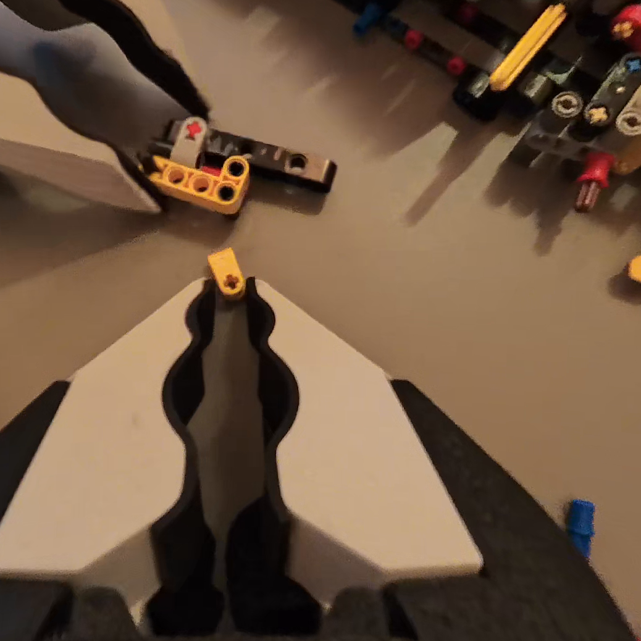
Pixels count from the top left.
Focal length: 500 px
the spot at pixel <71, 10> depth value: 12.9 cm
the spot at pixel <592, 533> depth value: 14.4 cm
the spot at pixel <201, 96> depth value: 15.2 cm
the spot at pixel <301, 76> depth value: 17.0 cm
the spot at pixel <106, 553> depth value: 6.0 cm
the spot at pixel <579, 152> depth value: 15.6 cm
